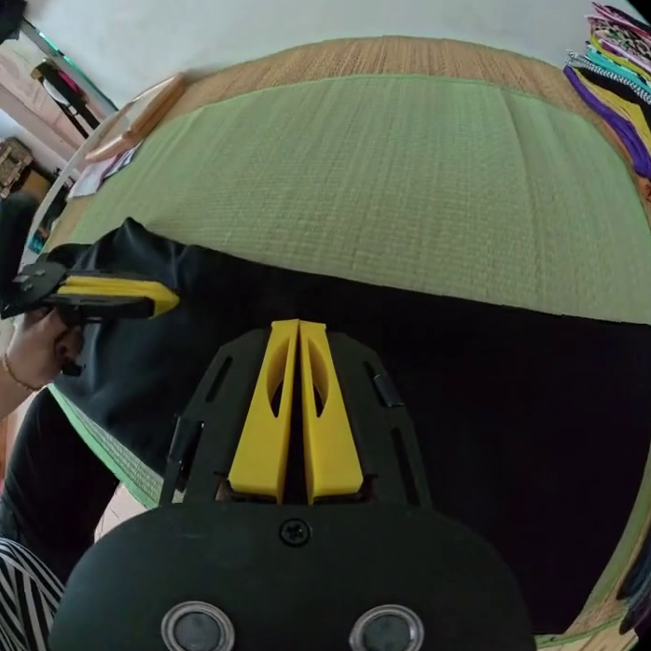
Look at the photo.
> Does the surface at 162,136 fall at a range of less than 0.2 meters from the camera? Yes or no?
No
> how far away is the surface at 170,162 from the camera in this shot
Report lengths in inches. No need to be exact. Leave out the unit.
18
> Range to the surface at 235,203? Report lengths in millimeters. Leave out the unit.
344
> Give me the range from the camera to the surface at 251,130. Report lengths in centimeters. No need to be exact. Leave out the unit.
41
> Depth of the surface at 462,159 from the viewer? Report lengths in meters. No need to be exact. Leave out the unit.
0.29
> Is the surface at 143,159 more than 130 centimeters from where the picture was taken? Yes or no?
No
